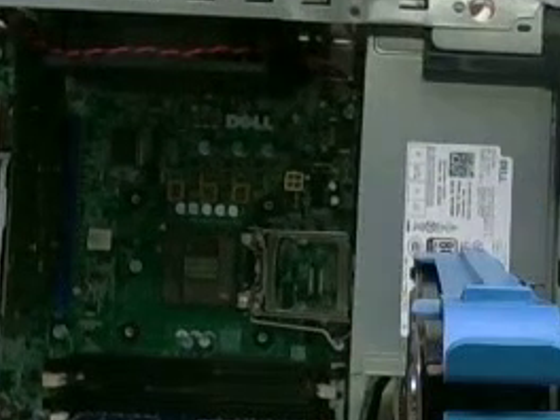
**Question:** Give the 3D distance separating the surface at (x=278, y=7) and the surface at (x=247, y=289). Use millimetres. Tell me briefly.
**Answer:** Straight-line distance, the surface at (x=278, y=7) to the surface at (x=247, y=289): 203 mm.

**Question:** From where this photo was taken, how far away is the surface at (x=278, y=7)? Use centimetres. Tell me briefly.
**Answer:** The estimated depth of the surface at (x=278, y=7) from the camera is 32.6 cm.

